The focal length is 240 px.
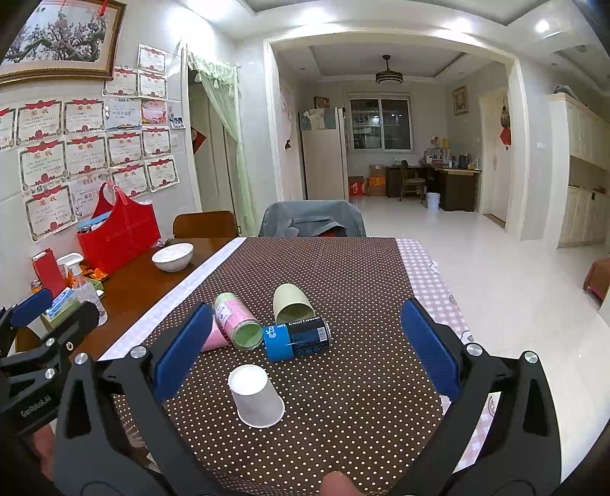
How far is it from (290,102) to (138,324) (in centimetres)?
339.4

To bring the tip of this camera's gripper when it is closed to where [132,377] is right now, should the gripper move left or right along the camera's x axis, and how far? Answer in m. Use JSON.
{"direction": "left", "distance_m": 0.057}

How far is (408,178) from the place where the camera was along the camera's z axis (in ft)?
14.255

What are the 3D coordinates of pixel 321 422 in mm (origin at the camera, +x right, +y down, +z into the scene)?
(21, 265, 256)

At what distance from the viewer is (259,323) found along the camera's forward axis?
1.339 ft

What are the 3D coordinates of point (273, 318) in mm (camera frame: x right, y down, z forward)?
(-73, 181, 493)

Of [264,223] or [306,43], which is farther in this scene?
[306,43]

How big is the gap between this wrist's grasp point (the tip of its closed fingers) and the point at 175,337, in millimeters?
75

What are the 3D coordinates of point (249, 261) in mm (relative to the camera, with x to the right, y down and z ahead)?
(-191, 86, 766)

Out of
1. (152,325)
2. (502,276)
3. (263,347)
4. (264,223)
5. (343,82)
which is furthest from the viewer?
(343,82)

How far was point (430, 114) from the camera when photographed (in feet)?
13.462

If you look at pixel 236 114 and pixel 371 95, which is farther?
pixel 371 95

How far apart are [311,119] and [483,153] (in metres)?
2.971

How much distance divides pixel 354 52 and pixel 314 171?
2199mm

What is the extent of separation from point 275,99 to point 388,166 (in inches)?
127.70

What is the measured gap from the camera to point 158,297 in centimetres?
57.9

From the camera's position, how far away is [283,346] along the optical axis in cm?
35.5

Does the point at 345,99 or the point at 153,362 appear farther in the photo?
the point at 345,99

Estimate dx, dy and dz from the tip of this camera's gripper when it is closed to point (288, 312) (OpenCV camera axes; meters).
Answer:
(-0.036, 0.114, 0.318)

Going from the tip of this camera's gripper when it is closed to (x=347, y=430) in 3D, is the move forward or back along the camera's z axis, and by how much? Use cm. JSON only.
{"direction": "forward", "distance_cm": 11.0}

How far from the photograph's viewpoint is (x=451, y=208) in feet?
11.341

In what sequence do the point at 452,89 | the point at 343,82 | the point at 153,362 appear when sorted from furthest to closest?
the point at 343,82, the point at 452,89, the point at 153,362

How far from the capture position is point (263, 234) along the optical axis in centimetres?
119.6

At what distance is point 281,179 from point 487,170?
130.39 inches

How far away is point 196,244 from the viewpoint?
96.4 centimetres

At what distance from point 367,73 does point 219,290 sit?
4909mm

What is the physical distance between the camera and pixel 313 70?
3.447m
